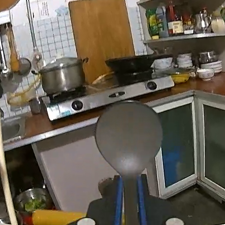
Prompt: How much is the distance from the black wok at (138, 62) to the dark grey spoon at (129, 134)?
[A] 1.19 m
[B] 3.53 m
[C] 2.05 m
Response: [A]

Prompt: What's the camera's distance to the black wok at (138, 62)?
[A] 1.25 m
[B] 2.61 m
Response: [A]

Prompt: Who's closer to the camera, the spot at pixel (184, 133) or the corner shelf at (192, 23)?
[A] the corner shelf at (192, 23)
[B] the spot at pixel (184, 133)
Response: [B]

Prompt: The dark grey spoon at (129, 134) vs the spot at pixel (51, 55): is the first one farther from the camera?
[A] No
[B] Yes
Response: [A]

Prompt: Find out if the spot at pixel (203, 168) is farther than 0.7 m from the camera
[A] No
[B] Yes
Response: [B]

